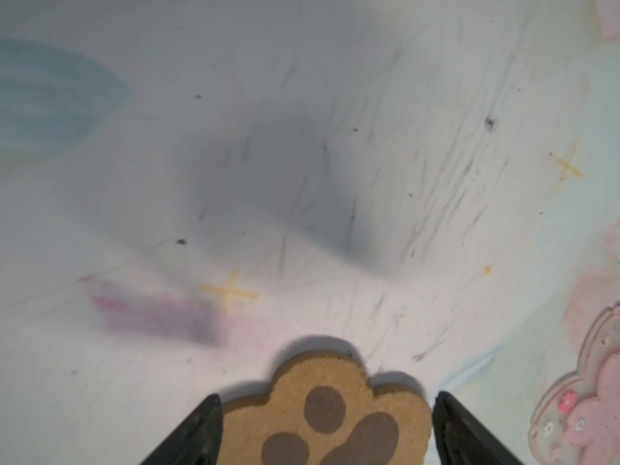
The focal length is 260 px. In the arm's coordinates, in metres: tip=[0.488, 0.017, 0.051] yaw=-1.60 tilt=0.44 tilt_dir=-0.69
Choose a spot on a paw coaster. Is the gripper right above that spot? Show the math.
Paw coaster: pixel (326, 405)
Where the gripper would land: (312, 353)
Offset right in the image ≈ 0.007 m
Offset up in the image ≈ -0.027 m
Image right, in the arm's axes = (cos(yaw), sin(yaw)) = (cos(-1.60), sin(-1.60)) = (-0.029, -1.000)
Image up, in the arm's axes = (-sin(yaw), cos(yaw)) = (1.000, -0.029)
Move = offset right × image right + offset up × image up = 0.007 × (-0.029, -1.000) + (-0.027) × (1.000, -0.029) = (-0.027, -0.006) m
Target = tip + move = (0.488, 0.017) + (-0.027, -0.006) = (0.461, 0.011) m
Distance to move = √((-0.027)² + (-0.006)²) = 0.028 m
Lined up (within 0.02 m)? 0.028 ≥ 0.02, so no
